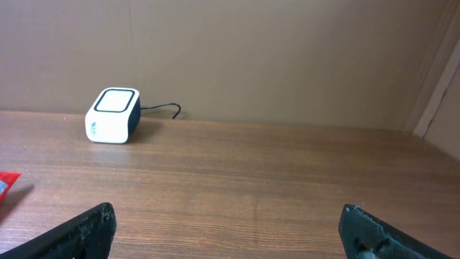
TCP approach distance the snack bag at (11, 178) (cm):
21
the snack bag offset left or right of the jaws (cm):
left 32
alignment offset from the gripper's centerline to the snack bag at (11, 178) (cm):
left 32 / down 14
